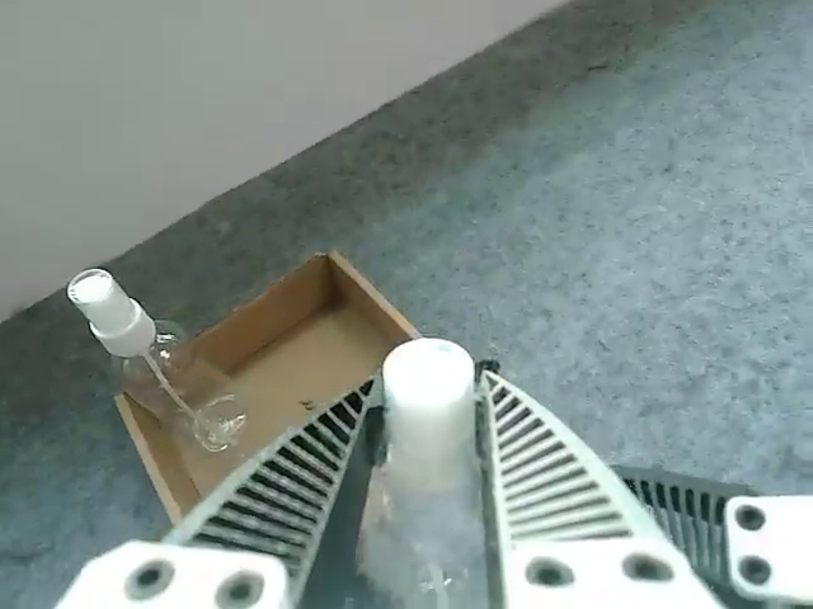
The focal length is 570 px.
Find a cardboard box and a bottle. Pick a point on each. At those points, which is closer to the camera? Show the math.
Cardboard box: at (318, 335), depth ≈ 37.6 cm
Bottle: at (159, 368), depth ≈ 27.6 cm
Compare the depths: 27.6 < 37.6
Answer: bottle
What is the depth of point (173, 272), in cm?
43.4
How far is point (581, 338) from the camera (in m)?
0.35
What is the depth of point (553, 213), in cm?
40.7
